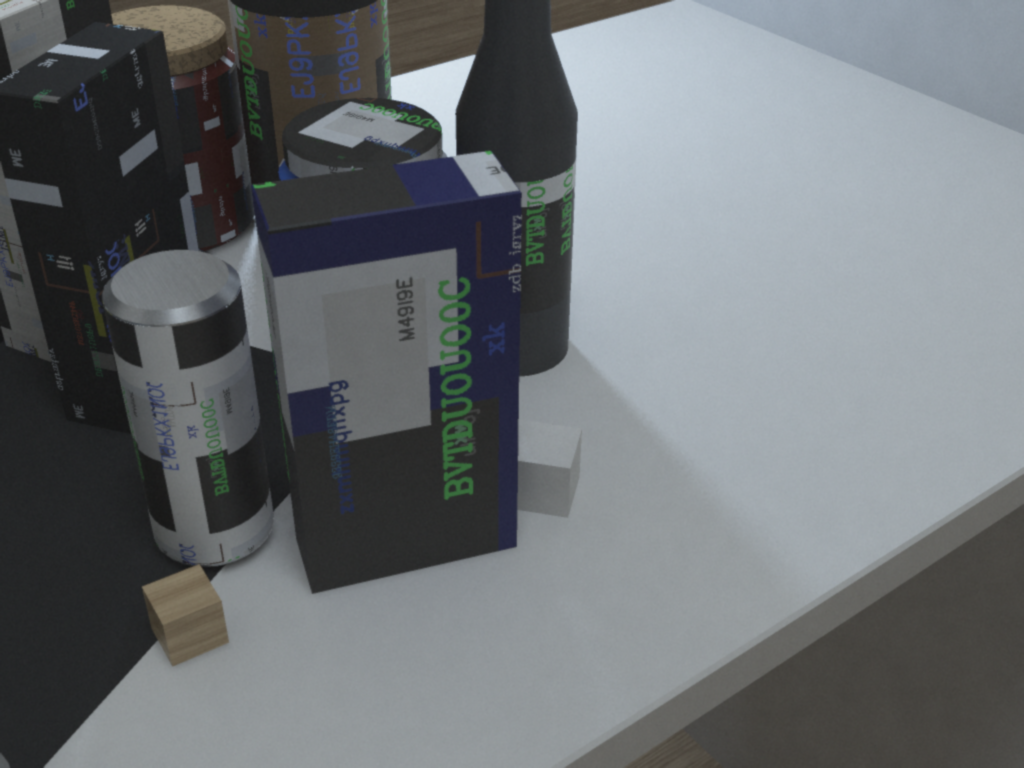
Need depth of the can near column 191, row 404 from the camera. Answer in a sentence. The can near column 191, row 404 sits 0.495 m from the camera.
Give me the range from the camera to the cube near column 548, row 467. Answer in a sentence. Measured from the camera, the cube near column 548, row 467 is 0.566 m away.
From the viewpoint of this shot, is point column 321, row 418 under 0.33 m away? no
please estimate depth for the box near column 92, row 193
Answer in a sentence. Seen from the camera, the box near column 92, row 193 lies at a depth of 0.557 m.
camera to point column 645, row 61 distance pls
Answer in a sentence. Point column 645, row 61 has a depth from the camera of 1.028 m.
